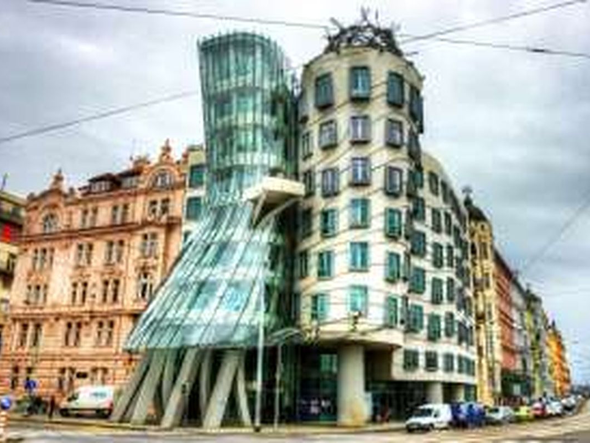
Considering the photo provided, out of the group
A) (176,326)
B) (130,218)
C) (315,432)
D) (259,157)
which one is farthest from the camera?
(130,218)

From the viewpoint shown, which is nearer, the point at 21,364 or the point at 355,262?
the point at 355,262

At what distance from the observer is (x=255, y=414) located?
51.3 m

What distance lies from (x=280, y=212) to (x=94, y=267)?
22988 mm

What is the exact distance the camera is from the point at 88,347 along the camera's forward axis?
221 ft

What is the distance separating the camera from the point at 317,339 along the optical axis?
169 ft

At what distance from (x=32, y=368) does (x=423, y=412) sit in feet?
132

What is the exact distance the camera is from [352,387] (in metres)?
52.0

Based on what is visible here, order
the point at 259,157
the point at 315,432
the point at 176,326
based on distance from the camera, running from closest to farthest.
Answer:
the point at 315,432
the point at 176,326
the point at 259,157

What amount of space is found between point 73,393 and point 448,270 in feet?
112

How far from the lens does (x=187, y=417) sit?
51.0 meters

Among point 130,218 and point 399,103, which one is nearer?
point 399,103

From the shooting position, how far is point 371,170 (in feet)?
180

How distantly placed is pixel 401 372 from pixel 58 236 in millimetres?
37074

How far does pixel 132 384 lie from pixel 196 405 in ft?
16.9

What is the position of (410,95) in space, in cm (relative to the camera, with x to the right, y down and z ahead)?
(919, -1000, 5883)

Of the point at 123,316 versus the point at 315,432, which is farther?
the point at 123,316

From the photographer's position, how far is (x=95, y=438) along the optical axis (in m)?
30.5

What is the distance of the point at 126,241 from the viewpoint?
227ft

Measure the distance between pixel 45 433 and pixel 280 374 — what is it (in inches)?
854

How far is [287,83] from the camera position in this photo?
62518mm

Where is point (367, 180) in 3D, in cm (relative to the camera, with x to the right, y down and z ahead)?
(537, -299, 5448)

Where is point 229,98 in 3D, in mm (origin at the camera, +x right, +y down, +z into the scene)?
(-5264, -9935, 59967)
